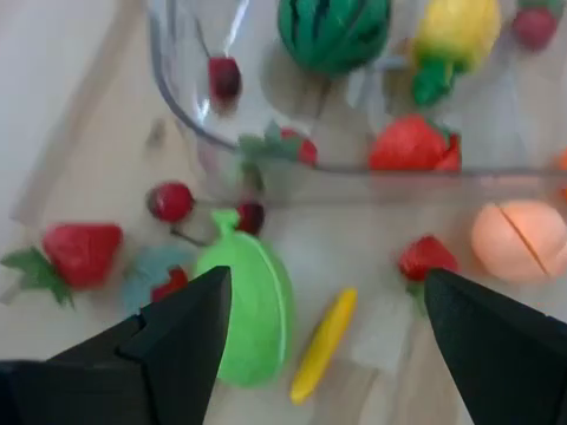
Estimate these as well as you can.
pixel 564,189 camera depth ... 26.3 centimeters.
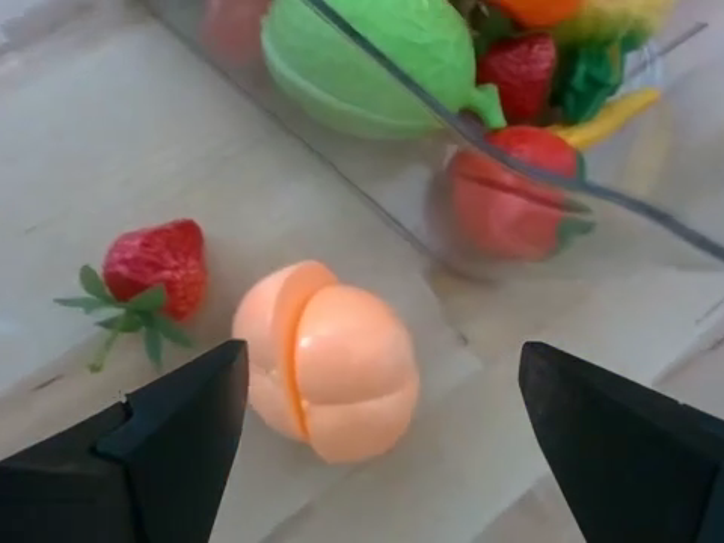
pixel 385,495 camera depth ... 17.2 centimeters.
